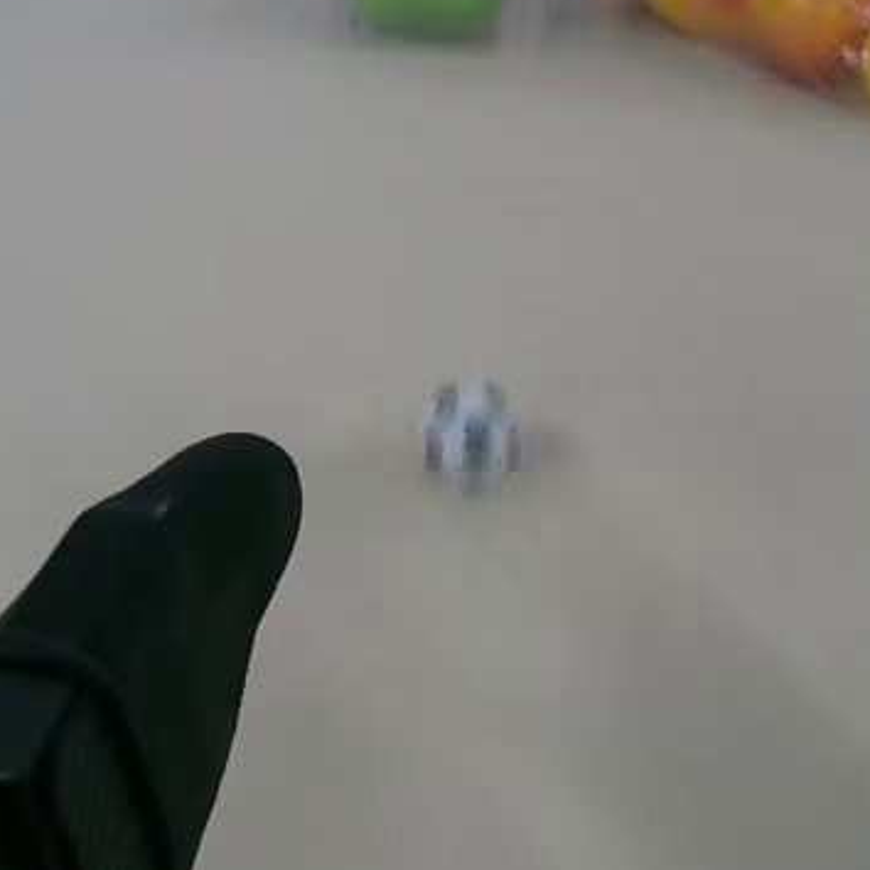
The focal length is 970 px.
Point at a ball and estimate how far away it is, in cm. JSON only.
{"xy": [468, 426], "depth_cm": 22.8}
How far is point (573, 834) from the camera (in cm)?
14.9
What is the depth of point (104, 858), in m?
0.064
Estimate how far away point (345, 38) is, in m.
0.528
